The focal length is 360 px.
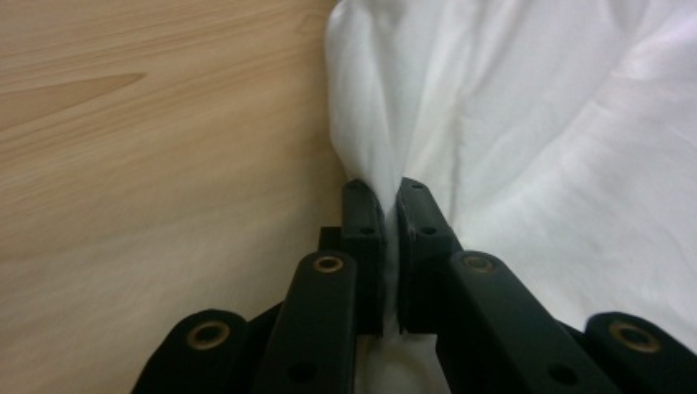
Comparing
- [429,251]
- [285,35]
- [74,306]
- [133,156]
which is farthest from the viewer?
[285,35]

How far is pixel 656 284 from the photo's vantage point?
12.3 centimetres

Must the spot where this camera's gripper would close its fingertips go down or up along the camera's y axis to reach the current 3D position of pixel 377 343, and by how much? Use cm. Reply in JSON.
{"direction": "down", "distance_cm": 3.3}

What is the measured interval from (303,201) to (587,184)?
0.100m

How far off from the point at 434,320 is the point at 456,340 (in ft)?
0.044

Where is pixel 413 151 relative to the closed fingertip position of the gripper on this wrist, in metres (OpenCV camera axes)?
(0.012, -0.017, 0.006)

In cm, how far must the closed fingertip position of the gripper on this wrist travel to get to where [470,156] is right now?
3.6

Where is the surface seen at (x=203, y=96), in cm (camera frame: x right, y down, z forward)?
(-5.6, -3.9, 13.6)

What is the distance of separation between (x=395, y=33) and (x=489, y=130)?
51 mm

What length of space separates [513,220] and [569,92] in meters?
0.075

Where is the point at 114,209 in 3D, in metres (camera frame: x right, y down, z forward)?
(-0.074, 0.004, 0.112)

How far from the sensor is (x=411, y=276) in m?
0.079

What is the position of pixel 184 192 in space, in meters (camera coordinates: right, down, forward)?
(-0.054, -0.001, 0.118)

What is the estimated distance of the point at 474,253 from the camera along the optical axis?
2.94 inches

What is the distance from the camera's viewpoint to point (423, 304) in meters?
0.080

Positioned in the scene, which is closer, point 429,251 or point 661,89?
point 429,251

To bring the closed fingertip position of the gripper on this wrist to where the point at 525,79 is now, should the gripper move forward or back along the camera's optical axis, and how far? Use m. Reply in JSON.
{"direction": "forward", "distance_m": 0.033}

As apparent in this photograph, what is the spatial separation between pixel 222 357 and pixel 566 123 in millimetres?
147

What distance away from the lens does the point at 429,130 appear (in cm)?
12.4

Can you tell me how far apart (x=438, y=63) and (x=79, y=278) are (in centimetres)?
14.0

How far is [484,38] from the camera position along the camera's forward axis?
15.0cm

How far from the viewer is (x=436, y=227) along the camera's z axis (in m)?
0.080

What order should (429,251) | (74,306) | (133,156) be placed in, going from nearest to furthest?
1. (429,251)
2. (74,306)
3. (133,156)

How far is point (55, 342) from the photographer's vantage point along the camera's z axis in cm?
9.5

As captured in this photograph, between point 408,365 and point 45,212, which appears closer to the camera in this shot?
point 408,365

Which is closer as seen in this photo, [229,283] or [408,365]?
[408,365]

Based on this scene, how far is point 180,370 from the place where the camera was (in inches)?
2.05
